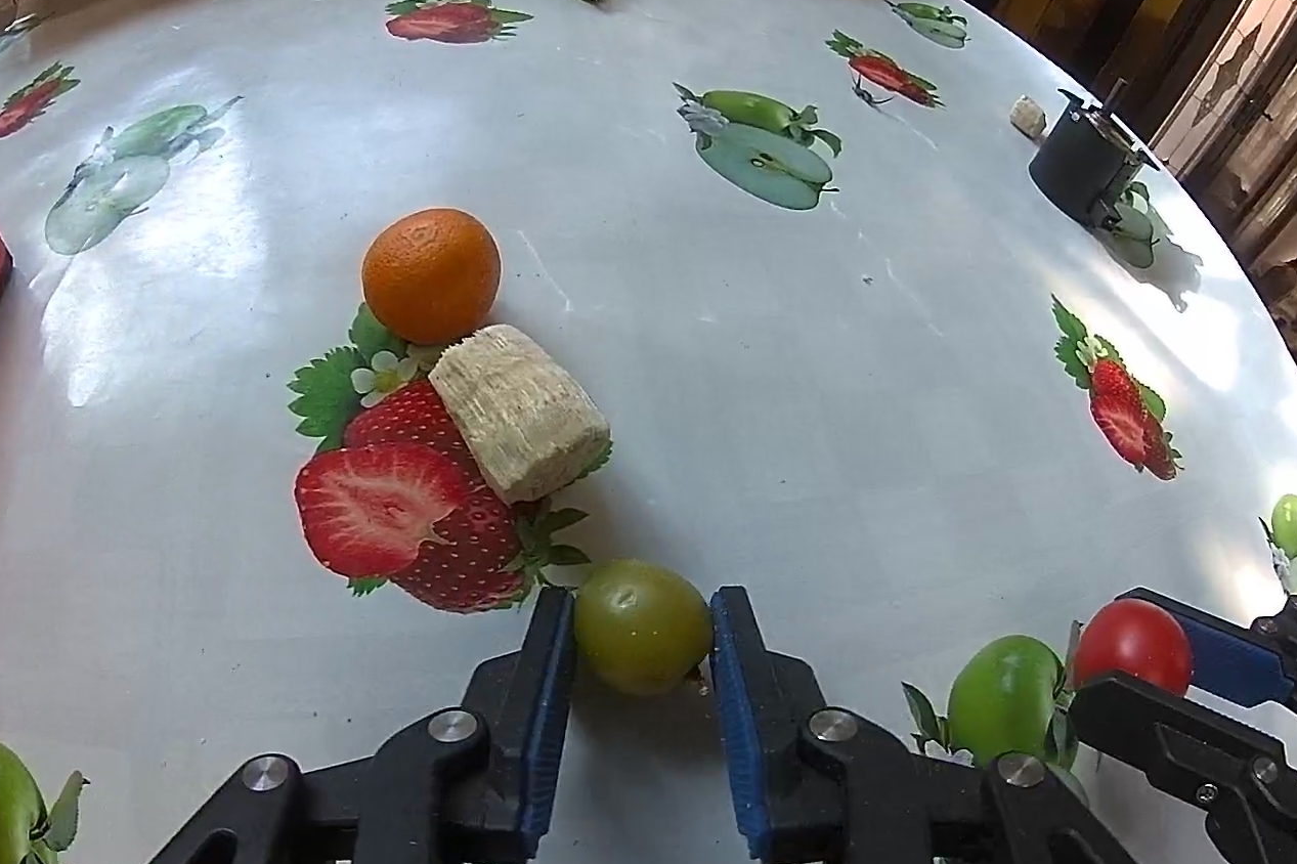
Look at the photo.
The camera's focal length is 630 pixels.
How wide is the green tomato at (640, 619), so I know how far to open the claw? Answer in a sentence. Measured across, the green tomato at (640, 619) comes to 0.026 meters.
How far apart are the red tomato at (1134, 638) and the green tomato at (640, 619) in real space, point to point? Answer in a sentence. The actual distance between the red tomato at (1134, 638) and the green tomato at (640, 619) is close to 0.107 meters.
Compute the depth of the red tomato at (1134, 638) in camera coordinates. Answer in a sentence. The range from the camera to the red tomato at (1134, 638) is 0.100 meters.
